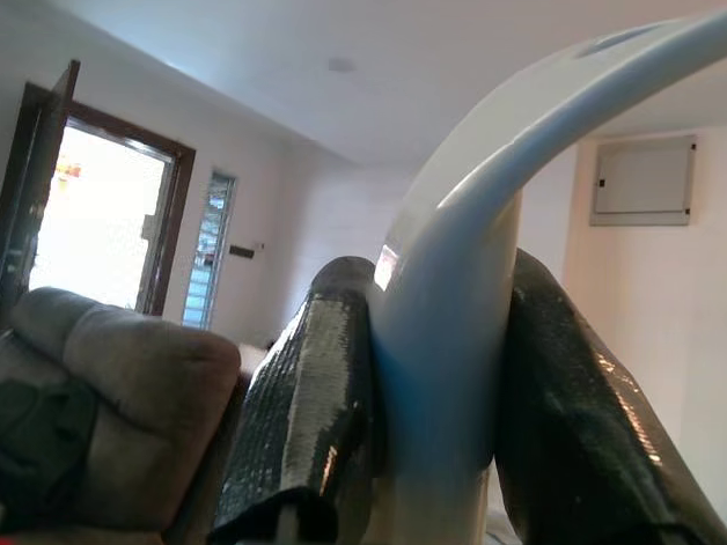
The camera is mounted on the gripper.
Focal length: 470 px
[request] What's the depth to the surface at (445, 206)? Measure in cm. Tell me briefly.
[reply] About 6.1 centimeters from the camera.
[request] the camera and the surface at (440, 354) less than 10 centimeters apart? (Y/N)
[reply] Y.
[request] How much is the distance from the surface at (395, 478) to the surface at (440, 354)? Measure in cm. Tell me briefly.
[reply] I'd say 2.5 centimeters.
[request] Looking at this photo, what's the depth of the surface at (395, 478)? Measure in cm. Tell me briefly.
[reply] It's 7.5 centimeters away.
[request] If I'm looking through this camera, how far away is the surface at (446, 485)? Measure in cm. Tell me briefly.
[reply] Close to 7.5 centimeters.
